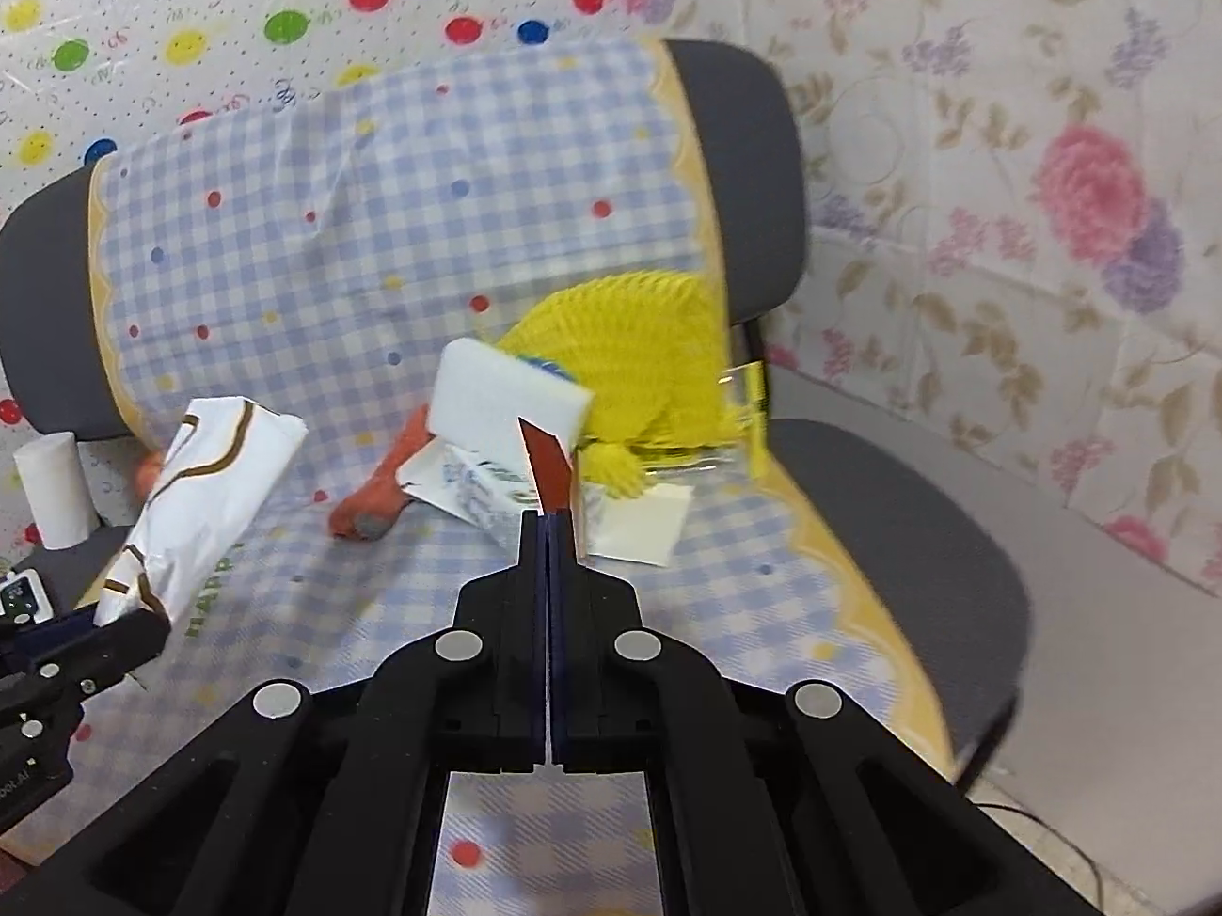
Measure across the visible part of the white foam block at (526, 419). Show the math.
Real size: about 10.2 cm
Endpoints: (436, 380), (576, 441)
Apparent size = sqrt((576 - 436)^2 + (441 - 380)^2) = 153 px
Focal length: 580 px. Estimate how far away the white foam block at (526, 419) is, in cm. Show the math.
Distance from the camera = focal length * real size / apparent size = 580 * 10.2 / 153 = 38.7 cm
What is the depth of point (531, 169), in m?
0.457
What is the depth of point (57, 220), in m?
0.414
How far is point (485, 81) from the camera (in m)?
0.451
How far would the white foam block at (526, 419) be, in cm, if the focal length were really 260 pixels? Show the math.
Distance from the camera = focal length * real size / apparent size = 260 * 10.2 / 153 = 17.3 cm
